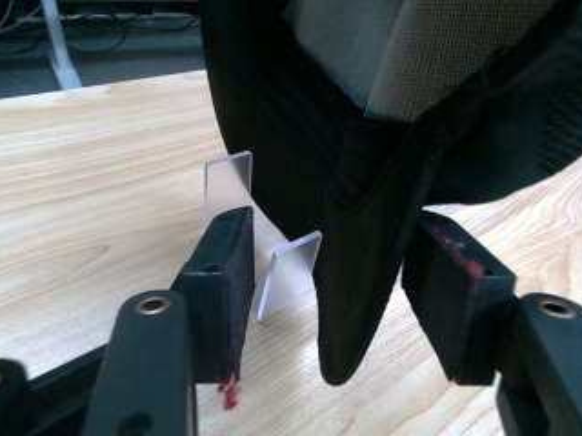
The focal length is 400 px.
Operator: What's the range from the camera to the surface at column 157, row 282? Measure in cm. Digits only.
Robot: 23.0
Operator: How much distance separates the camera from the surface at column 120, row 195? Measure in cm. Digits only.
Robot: 26.9
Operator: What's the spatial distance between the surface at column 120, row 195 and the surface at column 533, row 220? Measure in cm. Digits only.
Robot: 33.0
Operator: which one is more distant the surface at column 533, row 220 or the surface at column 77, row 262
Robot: surface at column 533, row 220
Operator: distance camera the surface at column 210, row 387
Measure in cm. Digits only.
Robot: 19.6
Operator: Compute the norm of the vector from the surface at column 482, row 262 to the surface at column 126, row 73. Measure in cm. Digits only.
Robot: 169.7
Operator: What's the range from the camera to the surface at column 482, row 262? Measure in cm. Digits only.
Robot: 7.7
